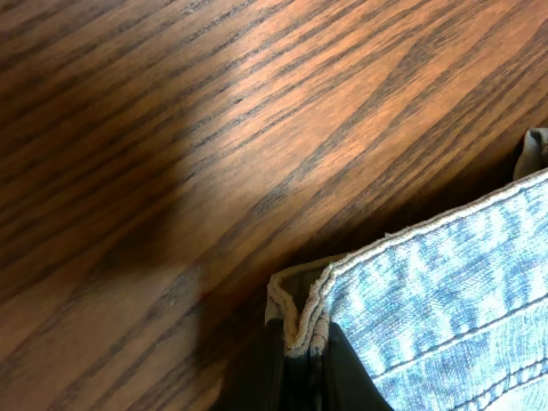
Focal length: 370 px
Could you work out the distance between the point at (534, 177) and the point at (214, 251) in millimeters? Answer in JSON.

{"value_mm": 101}

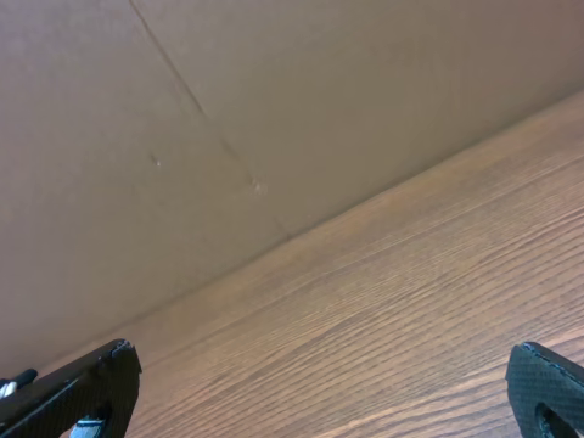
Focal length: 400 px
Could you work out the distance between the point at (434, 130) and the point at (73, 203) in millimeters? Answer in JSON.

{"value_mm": 559}

